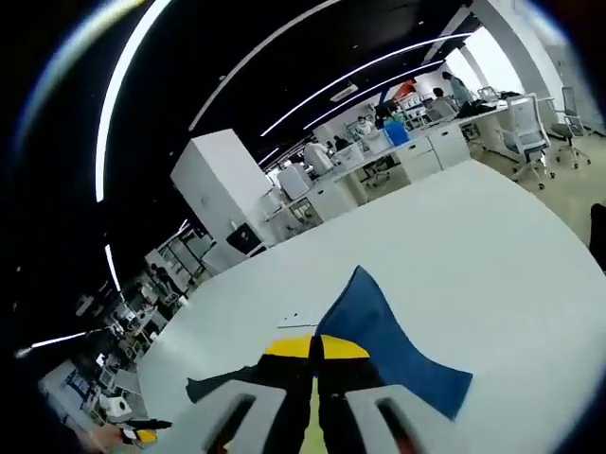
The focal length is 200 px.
Operator: Give the depth of point column 422, row 132 relative to the camera.
Robot: 6ft.
Operator: Please report the distance between the lens and the table located at column 454, row 246.
Robot: 1ft.
Operator: Can you measure the table located at column 454, row 246 to point column 335, row 208?
Robot: 7ft.
Operator: Could you work out the distance between point column 422, row 132 and point column 436, row 347?
Robot: 8ft.
